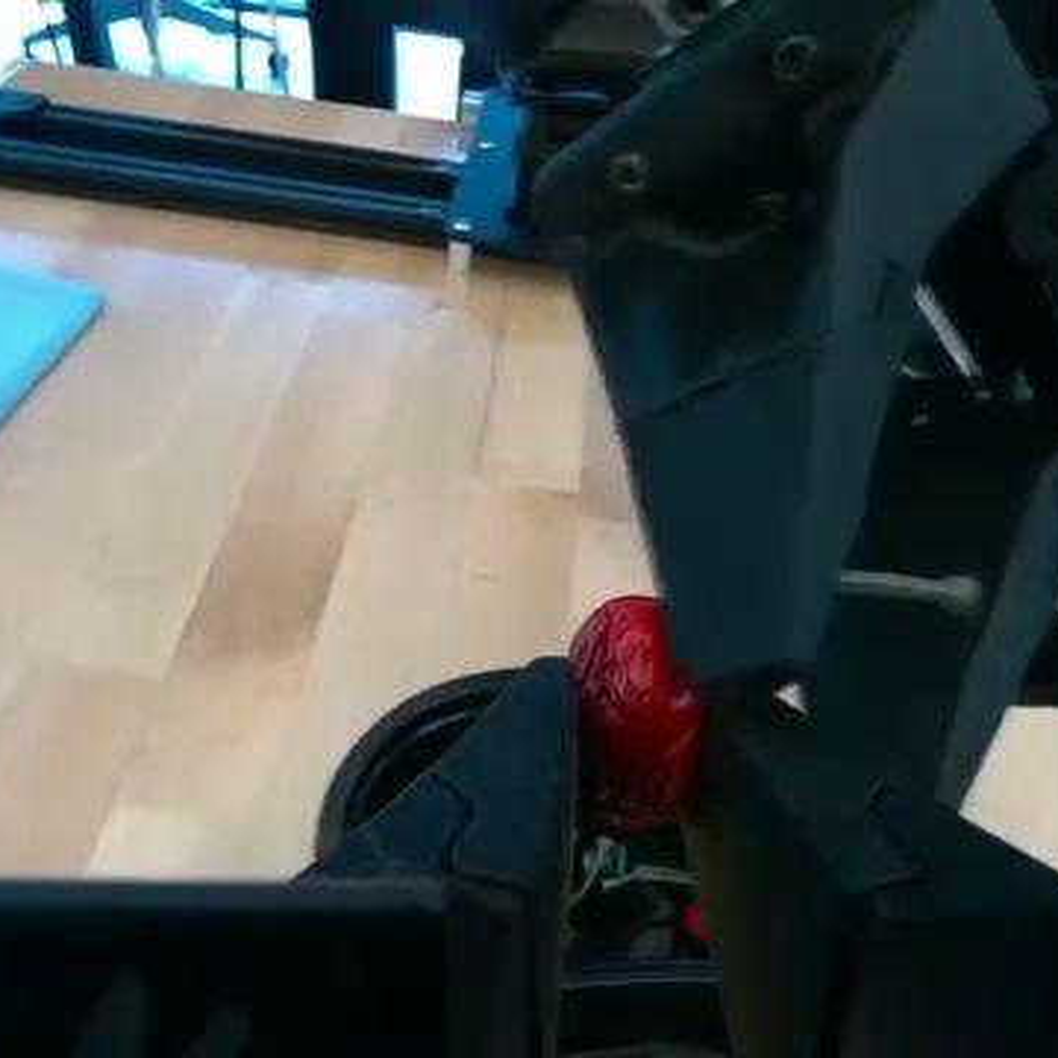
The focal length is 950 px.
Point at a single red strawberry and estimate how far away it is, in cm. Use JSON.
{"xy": [630, 721], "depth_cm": 9.9}
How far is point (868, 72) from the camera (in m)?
0.11
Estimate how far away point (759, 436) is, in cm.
10.8
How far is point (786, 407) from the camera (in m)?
0.11
